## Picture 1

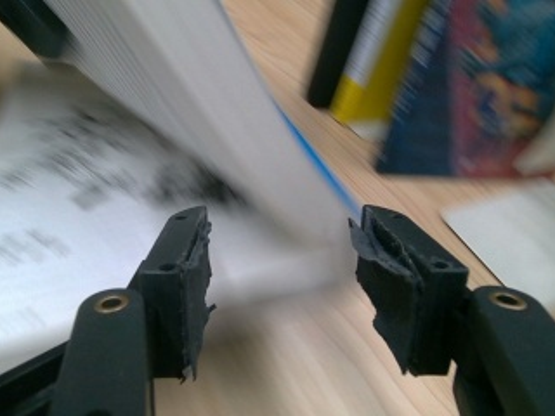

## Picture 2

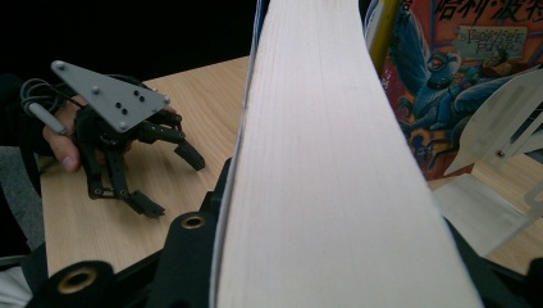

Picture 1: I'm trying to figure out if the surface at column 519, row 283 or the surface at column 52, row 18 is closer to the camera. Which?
The surface at column 52, row 18

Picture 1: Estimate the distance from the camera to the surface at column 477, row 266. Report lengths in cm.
24.9 cm

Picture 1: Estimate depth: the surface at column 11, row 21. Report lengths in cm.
15.0 cm

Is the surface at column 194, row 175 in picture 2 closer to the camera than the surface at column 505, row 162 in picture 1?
No

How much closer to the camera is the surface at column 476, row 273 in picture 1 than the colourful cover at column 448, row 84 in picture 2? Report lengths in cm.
4.5 cm

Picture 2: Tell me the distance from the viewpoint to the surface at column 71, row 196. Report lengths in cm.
32.5 cm

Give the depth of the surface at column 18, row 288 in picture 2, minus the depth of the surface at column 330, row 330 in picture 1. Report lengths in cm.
10.4 cm

